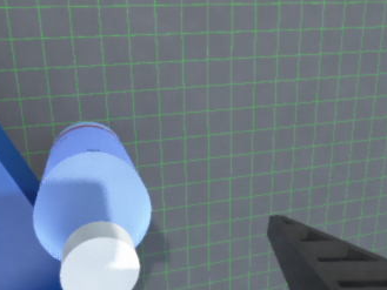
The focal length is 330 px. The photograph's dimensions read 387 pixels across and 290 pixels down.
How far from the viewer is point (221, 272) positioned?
0.346m

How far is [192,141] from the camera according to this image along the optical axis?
0.982 ft

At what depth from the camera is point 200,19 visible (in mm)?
275

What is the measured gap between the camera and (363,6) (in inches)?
12.78

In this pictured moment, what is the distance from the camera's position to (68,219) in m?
0.138

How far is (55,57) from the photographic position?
243mm

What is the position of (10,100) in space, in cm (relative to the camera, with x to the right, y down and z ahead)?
(-14.2, -3.5, 23.9)

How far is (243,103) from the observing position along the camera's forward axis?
0.307m

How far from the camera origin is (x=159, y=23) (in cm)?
26.4

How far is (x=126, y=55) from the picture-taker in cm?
26.1

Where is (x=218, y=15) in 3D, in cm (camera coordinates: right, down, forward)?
(2.0, -10.9, 27.9)
